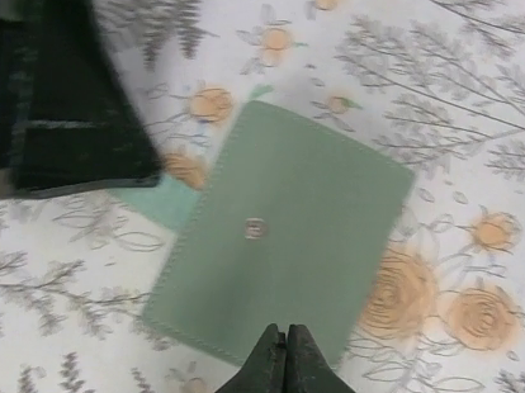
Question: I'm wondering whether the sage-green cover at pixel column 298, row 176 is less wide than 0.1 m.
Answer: yes

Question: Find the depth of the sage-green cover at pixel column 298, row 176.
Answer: The sage-green cover at pixel column 298, row 176 lies at roughly 0.229 m from the camera.

